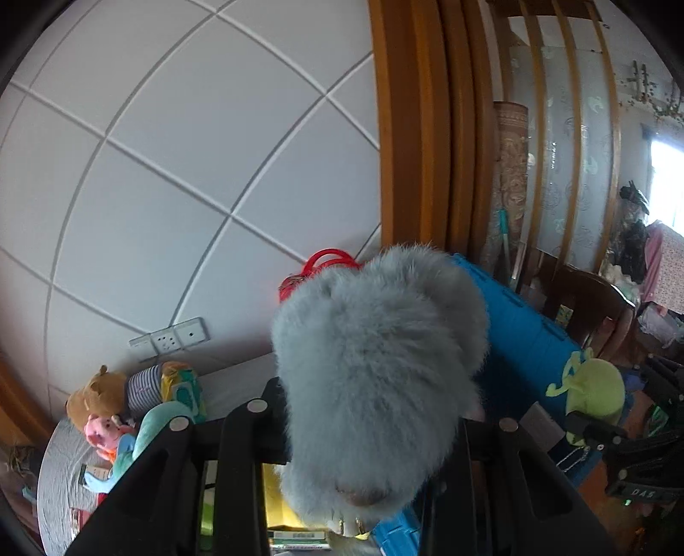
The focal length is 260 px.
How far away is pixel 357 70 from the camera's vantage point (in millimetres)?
581

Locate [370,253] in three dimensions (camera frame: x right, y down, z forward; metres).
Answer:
(0.102, -0.125, 0.901)

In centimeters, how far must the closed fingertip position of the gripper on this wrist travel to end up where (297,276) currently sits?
61.9

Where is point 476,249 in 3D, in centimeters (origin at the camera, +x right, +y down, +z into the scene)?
(55.2, -16.3, 96.1)

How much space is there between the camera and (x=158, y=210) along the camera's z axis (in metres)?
0.516

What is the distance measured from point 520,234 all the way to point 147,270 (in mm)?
1495

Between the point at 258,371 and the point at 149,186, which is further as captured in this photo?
the point at 258,371

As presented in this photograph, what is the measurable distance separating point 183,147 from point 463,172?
835 mm

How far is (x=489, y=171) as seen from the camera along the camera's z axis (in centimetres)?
81.5

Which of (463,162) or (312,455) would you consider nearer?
(312,455)

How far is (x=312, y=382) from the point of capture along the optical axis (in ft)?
0.250

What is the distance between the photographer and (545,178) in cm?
95.8

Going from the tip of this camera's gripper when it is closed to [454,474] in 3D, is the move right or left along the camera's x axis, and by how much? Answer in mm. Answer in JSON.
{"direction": "right", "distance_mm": 30}

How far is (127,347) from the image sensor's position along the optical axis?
58.8cm

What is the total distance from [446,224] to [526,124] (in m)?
0.686

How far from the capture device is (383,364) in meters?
0.073

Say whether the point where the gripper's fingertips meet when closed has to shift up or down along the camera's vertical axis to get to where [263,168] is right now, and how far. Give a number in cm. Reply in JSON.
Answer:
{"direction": "up", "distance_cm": 34.9}

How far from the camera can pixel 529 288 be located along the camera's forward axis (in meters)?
1.304

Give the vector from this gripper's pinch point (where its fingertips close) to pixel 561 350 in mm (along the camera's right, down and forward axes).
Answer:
(400, 75, 211)

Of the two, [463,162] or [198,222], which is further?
[463,162]

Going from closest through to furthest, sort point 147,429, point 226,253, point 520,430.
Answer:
point 520,430 → point 147,429 → point 226,253

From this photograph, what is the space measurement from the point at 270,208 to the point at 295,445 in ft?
2.227

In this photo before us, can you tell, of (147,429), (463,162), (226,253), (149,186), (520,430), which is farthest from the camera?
(463,162)

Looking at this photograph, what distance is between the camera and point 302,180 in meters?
0.676

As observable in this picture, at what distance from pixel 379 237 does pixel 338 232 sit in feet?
0.543

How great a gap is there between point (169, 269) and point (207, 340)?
25.5cm

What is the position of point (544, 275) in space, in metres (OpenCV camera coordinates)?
(1.187, -0.082, 1.198)
